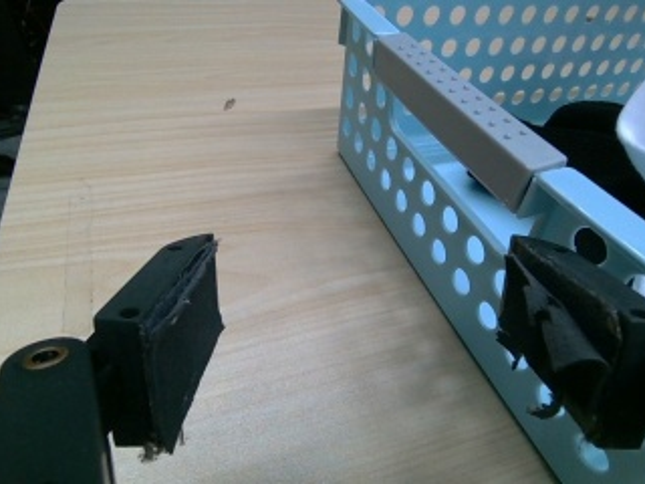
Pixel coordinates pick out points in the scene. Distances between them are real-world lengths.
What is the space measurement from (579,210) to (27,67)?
146.0 cm

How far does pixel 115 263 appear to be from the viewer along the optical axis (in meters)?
0.176

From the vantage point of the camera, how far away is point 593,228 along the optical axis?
84 millimetres

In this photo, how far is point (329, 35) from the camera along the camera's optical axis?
0.384 metres

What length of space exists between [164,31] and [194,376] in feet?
1.152

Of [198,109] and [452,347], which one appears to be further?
[198,109]

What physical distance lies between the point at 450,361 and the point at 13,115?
150.0cm

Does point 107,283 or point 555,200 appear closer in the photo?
point 555,200

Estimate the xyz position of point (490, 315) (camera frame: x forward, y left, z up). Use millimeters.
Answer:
(142, -55, -24)

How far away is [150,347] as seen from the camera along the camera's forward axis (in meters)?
0.063

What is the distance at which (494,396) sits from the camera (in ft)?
0.498

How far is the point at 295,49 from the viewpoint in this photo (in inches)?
13.90

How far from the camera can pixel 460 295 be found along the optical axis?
158 millimetres

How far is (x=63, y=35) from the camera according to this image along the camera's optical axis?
328 mm

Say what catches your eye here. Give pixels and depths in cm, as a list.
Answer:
- basket wall (462, 216): 14.6 cm

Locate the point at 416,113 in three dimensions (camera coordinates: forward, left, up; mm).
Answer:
(136, -29, 40)

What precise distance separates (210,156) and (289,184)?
47 millimetres

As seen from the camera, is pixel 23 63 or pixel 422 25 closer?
pixel 422 25
